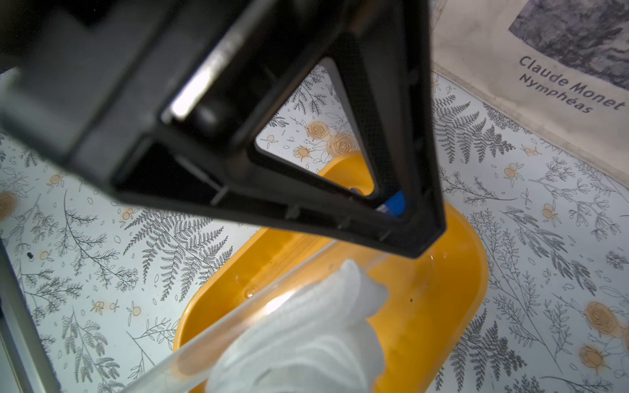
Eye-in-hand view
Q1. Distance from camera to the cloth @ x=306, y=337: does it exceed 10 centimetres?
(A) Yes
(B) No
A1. (B)

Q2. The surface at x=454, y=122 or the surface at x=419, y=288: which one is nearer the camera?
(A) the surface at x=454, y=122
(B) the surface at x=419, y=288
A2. (B)

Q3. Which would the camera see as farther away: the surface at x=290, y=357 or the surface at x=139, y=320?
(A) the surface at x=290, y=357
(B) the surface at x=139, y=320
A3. (B)

